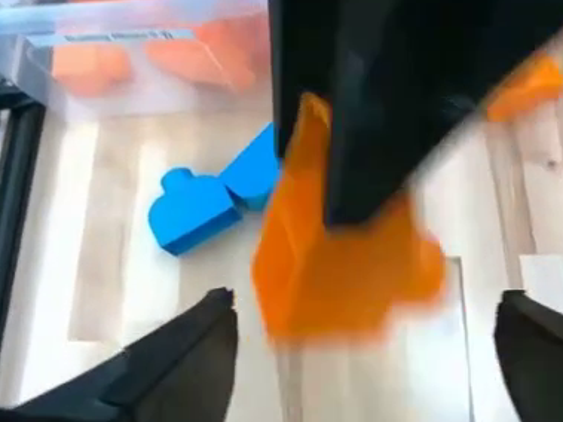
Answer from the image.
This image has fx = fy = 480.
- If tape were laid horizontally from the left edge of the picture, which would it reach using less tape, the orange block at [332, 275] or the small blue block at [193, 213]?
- The small blue block
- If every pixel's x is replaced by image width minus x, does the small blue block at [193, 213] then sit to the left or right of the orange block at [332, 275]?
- Right
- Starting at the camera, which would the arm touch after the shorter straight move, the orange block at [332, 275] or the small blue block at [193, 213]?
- The orange block
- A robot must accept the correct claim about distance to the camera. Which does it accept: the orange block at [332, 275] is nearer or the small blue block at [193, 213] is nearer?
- The orange block is nearer
